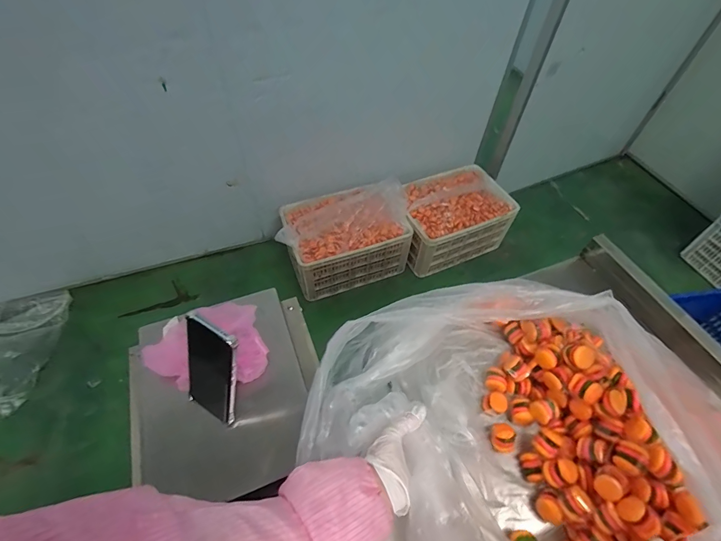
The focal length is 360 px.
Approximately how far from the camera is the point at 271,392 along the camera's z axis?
62.3 centimetres

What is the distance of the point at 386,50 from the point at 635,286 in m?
0.983

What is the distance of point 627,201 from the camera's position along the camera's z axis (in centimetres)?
193.6

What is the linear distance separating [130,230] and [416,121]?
1153 millimetres

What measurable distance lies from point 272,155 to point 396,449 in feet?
3.930

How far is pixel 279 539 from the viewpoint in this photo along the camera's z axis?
12.74 inches

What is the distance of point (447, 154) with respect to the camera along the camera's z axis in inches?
69.23

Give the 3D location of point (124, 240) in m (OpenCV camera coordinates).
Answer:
(-0.781, -0.100, 1.206)

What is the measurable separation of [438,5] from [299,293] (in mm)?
1366

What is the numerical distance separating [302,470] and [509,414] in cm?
31.1

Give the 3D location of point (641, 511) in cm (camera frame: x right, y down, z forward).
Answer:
(30.1, 25.8, 39.1)

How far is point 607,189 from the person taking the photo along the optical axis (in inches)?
76.92

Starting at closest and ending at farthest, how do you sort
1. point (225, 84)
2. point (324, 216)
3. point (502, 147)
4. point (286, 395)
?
point (286, 395) → point (225, 84) → point (324, 216) → point (502, 147)

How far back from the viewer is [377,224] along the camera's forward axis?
57.25 inches

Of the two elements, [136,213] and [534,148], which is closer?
[136,213]

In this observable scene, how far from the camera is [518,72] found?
142.5 centimetres

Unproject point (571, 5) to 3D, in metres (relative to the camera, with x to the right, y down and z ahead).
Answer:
(0.710, -0.892, 1.224)

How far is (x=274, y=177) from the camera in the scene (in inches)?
58.91

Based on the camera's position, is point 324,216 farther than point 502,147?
No

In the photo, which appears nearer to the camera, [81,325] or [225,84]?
[225,84]

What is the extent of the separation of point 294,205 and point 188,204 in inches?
16.60

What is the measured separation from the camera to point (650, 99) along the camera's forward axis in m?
1.894

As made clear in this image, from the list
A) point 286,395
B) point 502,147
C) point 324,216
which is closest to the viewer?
point 286,395
